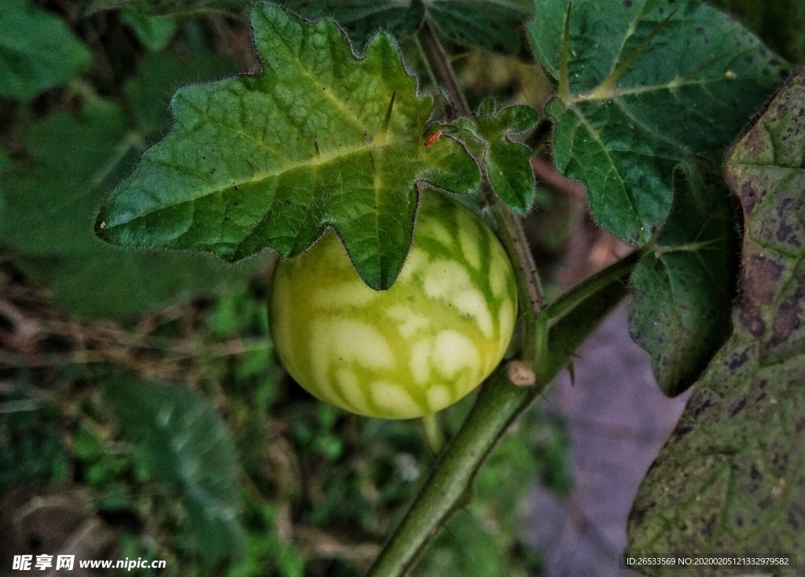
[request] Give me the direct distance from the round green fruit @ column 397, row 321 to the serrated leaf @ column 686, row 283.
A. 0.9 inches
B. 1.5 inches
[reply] B
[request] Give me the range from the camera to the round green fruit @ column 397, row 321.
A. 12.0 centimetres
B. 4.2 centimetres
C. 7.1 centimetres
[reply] A
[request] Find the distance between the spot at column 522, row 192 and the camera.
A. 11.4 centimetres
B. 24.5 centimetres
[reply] A
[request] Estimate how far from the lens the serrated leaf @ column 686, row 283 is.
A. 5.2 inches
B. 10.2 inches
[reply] A
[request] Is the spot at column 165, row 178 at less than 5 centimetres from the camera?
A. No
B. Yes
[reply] A
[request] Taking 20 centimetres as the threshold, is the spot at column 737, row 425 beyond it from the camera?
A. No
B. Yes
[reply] A
